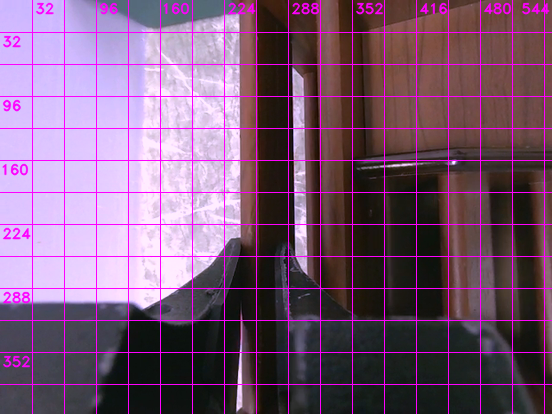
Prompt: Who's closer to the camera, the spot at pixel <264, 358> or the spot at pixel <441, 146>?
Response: spot at pixel <264, 358>

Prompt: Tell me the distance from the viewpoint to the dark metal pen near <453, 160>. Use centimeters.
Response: 12.4

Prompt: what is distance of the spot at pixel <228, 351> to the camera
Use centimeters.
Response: 8.7

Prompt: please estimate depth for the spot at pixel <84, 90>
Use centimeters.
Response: 32.6

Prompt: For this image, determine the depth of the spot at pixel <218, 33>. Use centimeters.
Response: 32.8

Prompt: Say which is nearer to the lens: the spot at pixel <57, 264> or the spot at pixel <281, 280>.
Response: spot at pixel <281, 280>

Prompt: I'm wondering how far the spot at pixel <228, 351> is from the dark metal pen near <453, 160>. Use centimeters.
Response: 10.2

